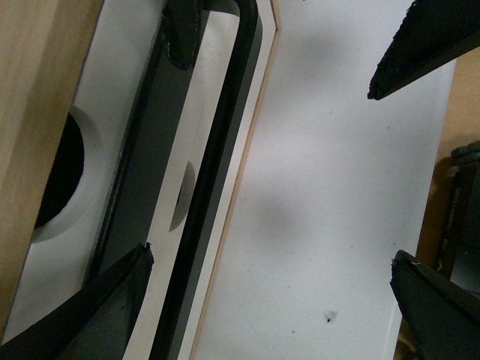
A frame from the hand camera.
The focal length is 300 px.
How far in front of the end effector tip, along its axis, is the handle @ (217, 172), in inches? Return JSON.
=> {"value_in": 0.9}
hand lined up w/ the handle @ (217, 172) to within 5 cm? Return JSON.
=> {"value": true}
